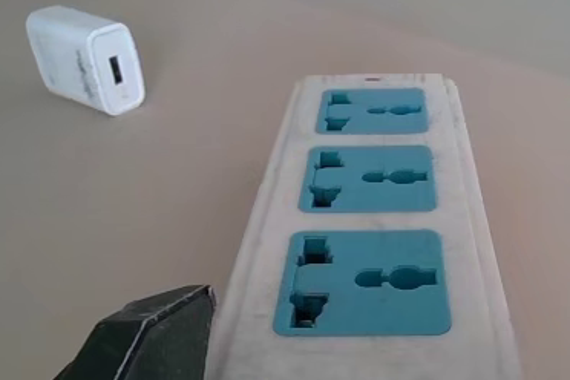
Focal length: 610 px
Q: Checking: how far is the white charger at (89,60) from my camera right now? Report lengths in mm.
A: Depth: 267 mm.
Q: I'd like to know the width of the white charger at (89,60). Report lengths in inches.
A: Looks like 2.2 in.
